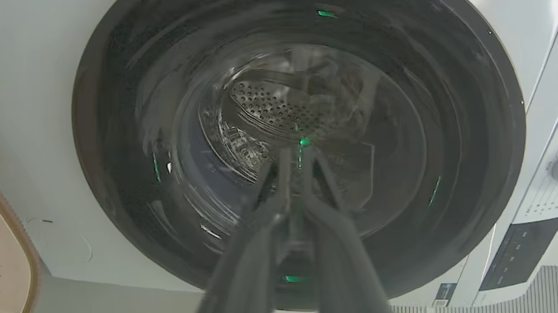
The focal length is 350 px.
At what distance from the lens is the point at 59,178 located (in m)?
0.512

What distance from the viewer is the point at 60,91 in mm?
421

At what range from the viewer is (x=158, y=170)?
0.448m

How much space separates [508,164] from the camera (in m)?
0.356

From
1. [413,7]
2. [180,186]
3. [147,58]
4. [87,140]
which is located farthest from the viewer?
[180,186]

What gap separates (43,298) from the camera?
2.241ft

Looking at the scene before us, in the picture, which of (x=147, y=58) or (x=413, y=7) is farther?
(x=147, y=58)

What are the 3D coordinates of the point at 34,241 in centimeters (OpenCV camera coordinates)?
(-41.3, 14.3, 61.6)

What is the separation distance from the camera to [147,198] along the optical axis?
46.2cm

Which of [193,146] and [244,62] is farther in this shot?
[193,146]

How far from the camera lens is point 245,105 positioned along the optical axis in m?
0.444

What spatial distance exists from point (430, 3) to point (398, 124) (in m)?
0.145

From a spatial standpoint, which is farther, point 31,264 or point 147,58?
point 31,264

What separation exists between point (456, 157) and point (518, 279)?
367 mm

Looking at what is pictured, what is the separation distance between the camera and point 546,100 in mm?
358

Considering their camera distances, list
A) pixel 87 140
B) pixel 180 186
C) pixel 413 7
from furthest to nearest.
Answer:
pixel 180 186
pixel 87 140
pixel 413 7

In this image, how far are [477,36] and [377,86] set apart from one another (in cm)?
10.9

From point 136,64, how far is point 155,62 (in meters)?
0.019

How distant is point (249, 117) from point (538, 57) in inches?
12.94

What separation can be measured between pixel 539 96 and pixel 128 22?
425 millimetres

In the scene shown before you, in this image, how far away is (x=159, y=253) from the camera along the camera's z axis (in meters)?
0.506

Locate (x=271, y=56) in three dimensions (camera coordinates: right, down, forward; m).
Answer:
(-0.009, -0.108, 0.372)

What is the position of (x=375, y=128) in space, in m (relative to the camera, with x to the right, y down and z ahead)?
(0.117, -0.034, 0.421)
